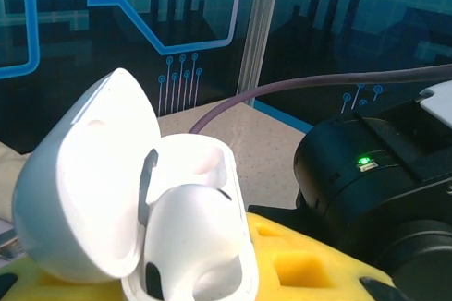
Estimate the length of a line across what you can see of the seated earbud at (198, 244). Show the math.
Real size ≈ 1.5 cm
Opposite edges: (145, 239), (239, 248)
Size in pixels = sqrt((239 - 145)^2 + (248 - 239)^2) = 94 px
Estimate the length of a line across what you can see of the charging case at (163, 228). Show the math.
Real size ≈ 4.0 cm
Opposite edges: (44, 140), (255, 296)
Size in pixels = sqrt((255 - 44)^2 + (296 - 140)^2) = 262 px
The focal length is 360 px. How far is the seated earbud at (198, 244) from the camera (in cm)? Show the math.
Depth = focal length * real size / size in pixels = 360 * 1.5 / 94 = 5.7 cm
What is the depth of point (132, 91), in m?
0.09
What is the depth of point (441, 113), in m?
0.15
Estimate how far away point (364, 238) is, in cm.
13.4
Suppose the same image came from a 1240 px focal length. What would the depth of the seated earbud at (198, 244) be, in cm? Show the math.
Depth = focal length * real size / size in pixels = 1240 * 1.5 / 94 = 19.8 cm
